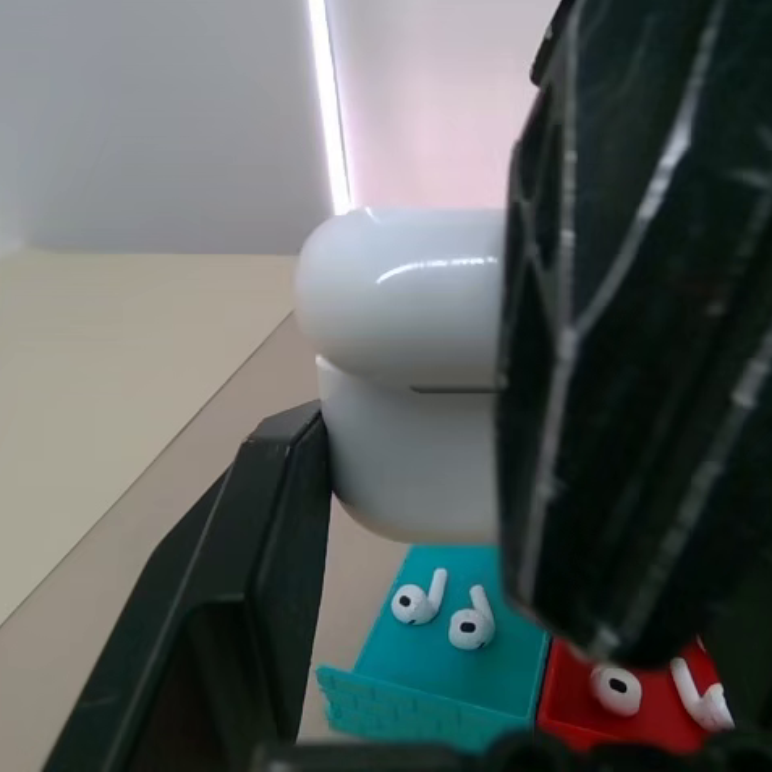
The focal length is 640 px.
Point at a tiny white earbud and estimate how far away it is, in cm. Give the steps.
Location: (473, 627)
Edges: (452, 617), (492, 617)
Size in pixels = 492 - 452 = 40 px
Physical size ~ 1.6 cm
Distance = focal length * physical size / size in pixels = 640 * 1.6 / 40 = 25.6 cm
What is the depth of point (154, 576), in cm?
6.4
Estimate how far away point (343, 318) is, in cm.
7.2
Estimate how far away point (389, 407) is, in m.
0.08
